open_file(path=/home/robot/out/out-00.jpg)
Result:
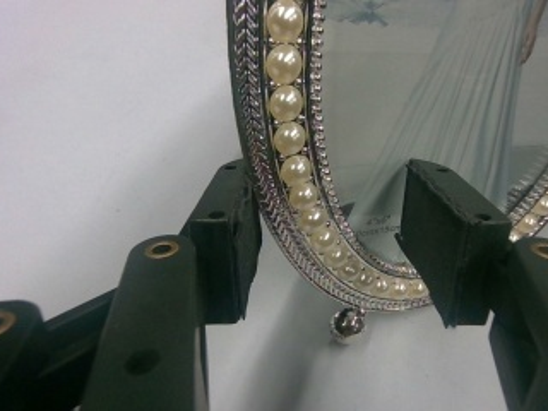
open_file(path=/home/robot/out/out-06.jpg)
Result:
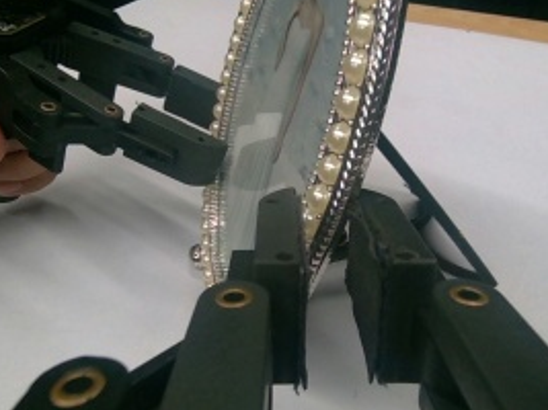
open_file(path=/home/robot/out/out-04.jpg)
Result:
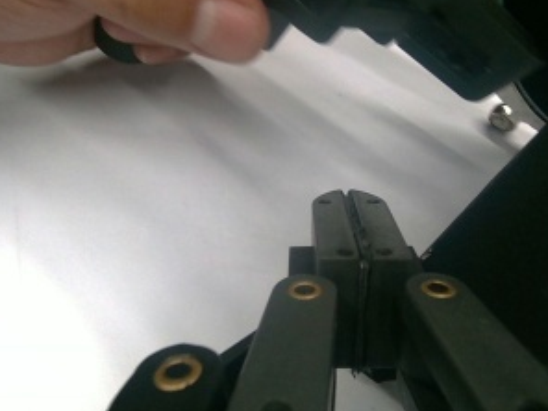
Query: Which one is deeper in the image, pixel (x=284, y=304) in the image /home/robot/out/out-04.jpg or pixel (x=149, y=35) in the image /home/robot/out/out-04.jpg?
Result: Pixel (x=149, y=35) in the image /home/robot/out/out-04.jpg
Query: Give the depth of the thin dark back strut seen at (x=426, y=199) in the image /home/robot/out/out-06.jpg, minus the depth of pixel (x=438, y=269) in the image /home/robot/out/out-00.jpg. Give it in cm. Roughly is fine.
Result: 16 cm
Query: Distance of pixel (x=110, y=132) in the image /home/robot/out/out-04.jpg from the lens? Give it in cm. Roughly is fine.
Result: 16 cm
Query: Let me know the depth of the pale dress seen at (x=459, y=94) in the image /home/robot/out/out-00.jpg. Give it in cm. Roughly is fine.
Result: 11 cm
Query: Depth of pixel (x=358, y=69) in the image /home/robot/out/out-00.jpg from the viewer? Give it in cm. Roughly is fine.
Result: 9 cm
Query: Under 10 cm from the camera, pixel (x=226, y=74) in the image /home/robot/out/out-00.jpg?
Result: No
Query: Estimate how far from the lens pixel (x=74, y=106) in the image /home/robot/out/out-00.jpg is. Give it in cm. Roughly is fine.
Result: 19 cm
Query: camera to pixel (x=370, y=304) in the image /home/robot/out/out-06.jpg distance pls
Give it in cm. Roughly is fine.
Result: 8 cm
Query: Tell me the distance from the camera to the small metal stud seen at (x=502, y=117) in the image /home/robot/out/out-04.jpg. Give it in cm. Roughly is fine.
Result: 16 cm
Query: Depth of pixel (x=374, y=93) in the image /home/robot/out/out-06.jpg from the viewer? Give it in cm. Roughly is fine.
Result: 9 cm
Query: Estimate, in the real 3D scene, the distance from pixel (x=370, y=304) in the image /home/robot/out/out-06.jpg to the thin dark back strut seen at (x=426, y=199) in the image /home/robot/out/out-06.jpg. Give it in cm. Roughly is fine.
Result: 17 cm
